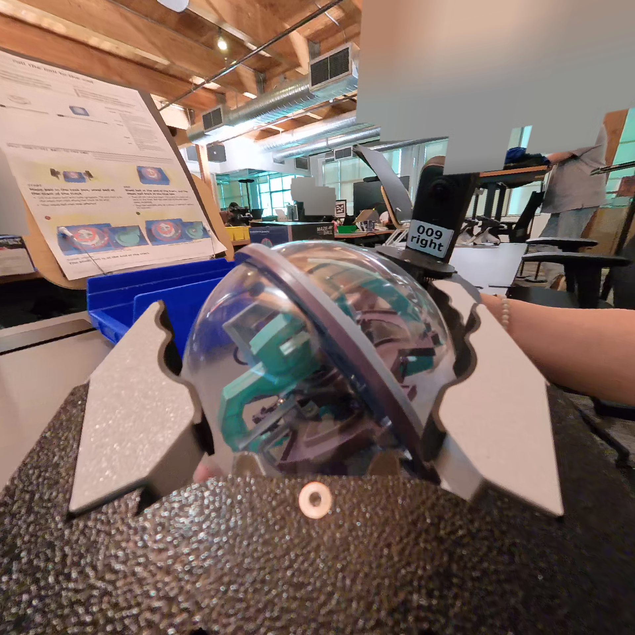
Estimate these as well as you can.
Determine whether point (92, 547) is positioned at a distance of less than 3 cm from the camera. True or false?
false
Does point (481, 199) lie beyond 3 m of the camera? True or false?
true
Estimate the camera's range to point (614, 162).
about 480.4 cm
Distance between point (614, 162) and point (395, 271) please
about 760.5 cm
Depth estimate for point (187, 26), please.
about 360.5 cm
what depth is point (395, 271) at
about 13.7 cm
